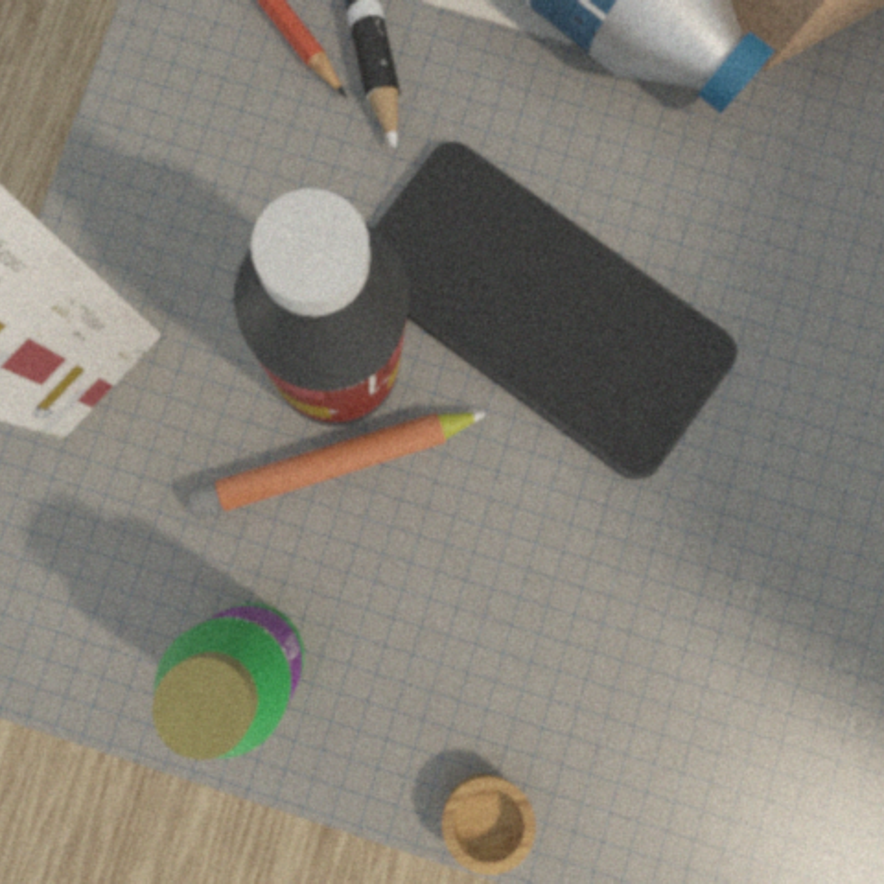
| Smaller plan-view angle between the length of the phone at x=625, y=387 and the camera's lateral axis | 36 deg |
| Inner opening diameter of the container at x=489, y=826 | 3 centimetres |
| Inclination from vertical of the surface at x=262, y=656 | 26 deg |
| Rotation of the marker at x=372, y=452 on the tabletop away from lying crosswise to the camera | 18 deg |
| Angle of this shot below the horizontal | 82 deg |
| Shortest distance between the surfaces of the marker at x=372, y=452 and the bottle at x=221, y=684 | 4 centimetres |
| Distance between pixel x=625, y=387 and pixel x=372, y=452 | 11 centimetres |
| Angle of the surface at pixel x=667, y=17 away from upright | 47 deg |
